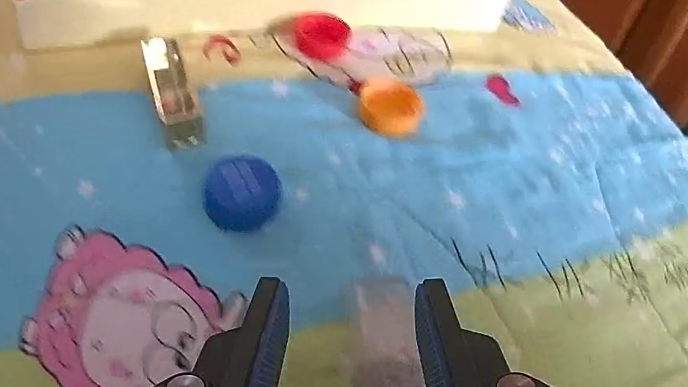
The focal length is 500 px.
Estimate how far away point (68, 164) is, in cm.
18.5
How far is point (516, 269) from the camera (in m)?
0.20
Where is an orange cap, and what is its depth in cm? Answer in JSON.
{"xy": [393, 108], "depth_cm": 23.4}
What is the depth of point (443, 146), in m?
0.24
